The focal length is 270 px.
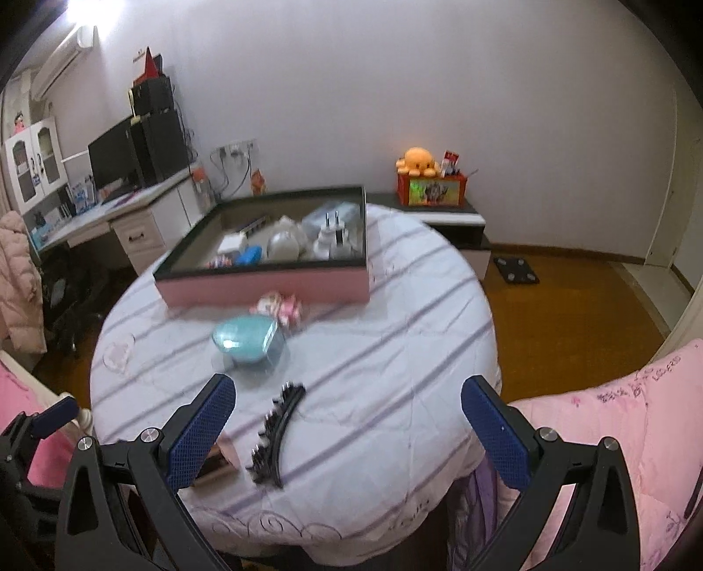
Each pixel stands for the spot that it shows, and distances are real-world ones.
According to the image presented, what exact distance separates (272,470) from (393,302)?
0.21m

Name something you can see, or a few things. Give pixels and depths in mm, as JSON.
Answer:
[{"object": "black hair comb", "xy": [275, 437], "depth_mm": 185}, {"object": "small pink toy", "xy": [281, 306], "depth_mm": 281}, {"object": "orange plush", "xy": [418, 163], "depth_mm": 1100}, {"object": "teal case", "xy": [248, 341], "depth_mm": 237}]

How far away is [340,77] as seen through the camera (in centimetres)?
99.4

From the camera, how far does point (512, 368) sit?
0.98 metres

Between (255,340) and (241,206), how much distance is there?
0.33m

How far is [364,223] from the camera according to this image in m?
0.33

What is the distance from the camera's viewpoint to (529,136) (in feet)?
3.54

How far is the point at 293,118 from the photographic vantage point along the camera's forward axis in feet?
3.73

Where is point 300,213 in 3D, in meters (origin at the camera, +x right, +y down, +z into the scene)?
(-0.082, -0.157, 0.468)

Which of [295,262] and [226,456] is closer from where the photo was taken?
[226,456]

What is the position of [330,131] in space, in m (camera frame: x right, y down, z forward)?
(-0.079, -0.864, 1.189)

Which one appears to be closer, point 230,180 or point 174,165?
point 174,165

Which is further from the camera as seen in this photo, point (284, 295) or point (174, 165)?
point (174, 165)

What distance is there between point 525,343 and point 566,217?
110.6cm

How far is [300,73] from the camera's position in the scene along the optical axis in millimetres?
973

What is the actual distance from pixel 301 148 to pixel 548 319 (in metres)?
1.58

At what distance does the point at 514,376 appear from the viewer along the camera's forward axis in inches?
37.35

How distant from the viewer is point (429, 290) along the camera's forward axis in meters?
0.31
